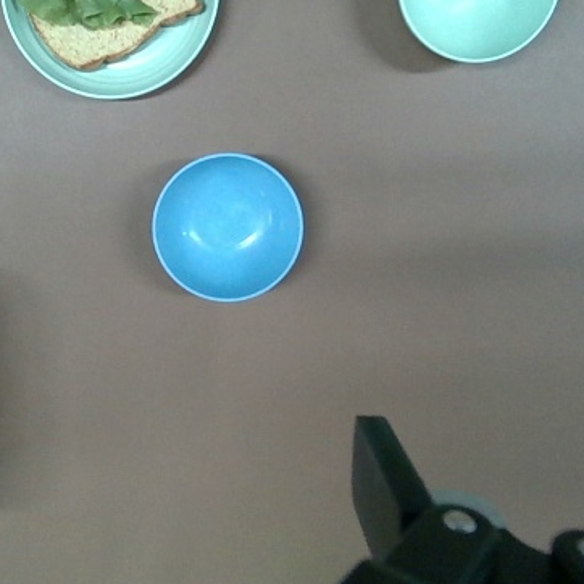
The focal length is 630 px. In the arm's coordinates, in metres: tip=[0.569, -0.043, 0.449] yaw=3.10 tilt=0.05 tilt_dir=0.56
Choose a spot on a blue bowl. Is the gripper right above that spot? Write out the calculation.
Blue bowl: at (228, 226)
Spot straight below the gripper: (219, 223)
Offset right in the image ≈ 0.009 m
Offset up in the image ≈ -0.003 m
Image right, in the arm's axes = (cos(yaw), sin(yaw)) = (cos(3.10), sin(3.10)) = (-0.999, 0.042)
Image up, in the arm's axes = (-sin(yaw), cos(yaw)) = (-0.042, -0.999)
Move = offset right × image right + offset up × image up = 0.009 × (-0.999, 0.042) + (-0.003) × (-0.042, -0.999) = (-0.009, 0.003) m
Goal = tip + move = (0.569, -0.043) + (-0.009, 0.003) = (0.560, -0.040) m
Length of the move = √((-0.009)² + 0.003²) = 0.009 m
Lined up (within 0.02 m)? 0.009 < 0.02, so yes
